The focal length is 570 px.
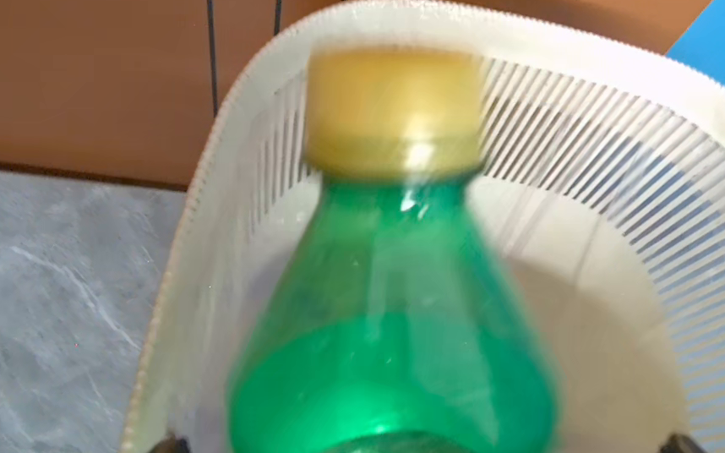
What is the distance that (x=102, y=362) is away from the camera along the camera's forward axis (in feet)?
1.433

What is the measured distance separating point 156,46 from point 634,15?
28.9 centimetres

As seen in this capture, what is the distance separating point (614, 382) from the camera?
12.99 inches

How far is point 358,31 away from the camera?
214mm

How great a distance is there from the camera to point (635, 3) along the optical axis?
0.297 meters

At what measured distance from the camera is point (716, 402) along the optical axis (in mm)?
259

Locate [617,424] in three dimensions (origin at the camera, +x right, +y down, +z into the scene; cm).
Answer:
(14.6, 10.4, 32.6)

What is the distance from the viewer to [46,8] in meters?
0.335

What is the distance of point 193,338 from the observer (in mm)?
166

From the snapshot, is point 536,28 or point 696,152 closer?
point 536,28

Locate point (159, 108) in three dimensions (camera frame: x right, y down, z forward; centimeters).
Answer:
(-14.1, -8.0, 41.4)

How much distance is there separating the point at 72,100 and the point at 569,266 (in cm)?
35.0

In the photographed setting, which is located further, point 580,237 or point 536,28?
point 580,237

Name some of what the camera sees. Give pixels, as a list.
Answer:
- green Sprite bottle (389, 368)

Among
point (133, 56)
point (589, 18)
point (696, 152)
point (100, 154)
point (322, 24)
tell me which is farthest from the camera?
point (100, 154)

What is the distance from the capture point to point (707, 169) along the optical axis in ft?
0.818

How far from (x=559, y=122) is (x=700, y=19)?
0.414 ft

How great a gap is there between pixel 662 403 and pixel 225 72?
31.5 cm
